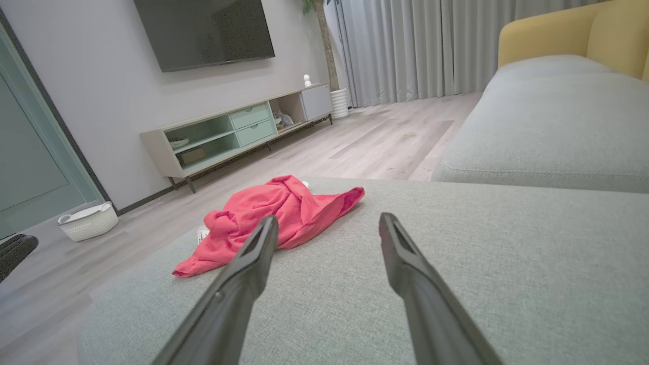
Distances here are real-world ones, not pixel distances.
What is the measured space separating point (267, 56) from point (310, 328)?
296.1 cm

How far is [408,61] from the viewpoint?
3.26 m

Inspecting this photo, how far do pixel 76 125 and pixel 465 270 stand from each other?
2340mm

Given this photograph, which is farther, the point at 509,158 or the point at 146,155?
the point at 146,155

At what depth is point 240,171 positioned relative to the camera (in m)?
2.22

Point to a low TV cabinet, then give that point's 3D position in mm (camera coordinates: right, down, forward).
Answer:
[238, 131], at (-738, -615, 2138)

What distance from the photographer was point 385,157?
1.68 meters

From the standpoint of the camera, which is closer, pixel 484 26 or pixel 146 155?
pixel 146 155

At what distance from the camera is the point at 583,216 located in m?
0.25

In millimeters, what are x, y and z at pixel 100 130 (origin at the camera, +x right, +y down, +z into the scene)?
(-1583, -515, 1712)

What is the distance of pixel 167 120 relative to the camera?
203.7 centimetres

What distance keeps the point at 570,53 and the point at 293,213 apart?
268.6 cm

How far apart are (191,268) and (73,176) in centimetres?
233.0

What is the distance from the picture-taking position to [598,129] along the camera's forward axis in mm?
470

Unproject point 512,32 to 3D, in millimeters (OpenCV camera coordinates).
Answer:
(1578, -1435, 2018)

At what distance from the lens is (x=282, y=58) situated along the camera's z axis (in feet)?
9.34

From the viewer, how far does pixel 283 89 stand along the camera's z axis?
2.91 m

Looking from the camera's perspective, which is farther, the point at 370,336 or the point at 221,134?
the point at 221,134

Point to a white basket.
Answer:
(88, 221)
